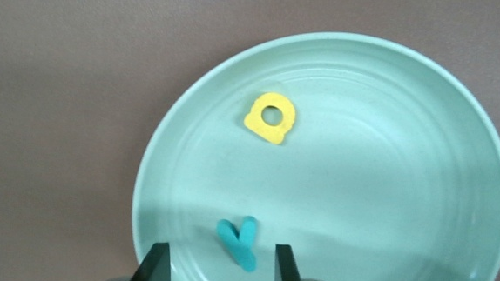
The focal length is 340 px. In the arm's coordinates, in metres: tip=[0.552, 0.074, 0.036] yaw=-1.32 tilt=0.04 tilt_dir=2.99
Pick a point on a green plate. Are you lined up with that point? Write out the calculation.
Green plate: at (418, 191)
Going straight down, the gripper lands at: (227, 236)
Offset right in the image ~ 0.110 m
Offset up in the image ~ 0.025 m
Image right, in the arm's axes = (cos(yaw), sin(yaw)) = (cos(-1.32), sin(-1.32)) = (0.248, -0.969)
Image up, in the arm's axes = (-sin(yaw), cos(yaw)) = (0.969, 0.248)
Move = offset right * image right + offset up * image up = 0.110 * (0.248, -0.969) + 0.025 * (0.969, 0.248) = (0.052, -0.100) m
Goal = tip + move = (0.552, 0.074) + (0.052, -0.100) = (0.604, -0.026) m
Length of the move = sqrt(0.052**2 + (-0.100)**2) = 0.113 m
Lined up (within 0.02 m)? 0.113 >= 0.02, so no
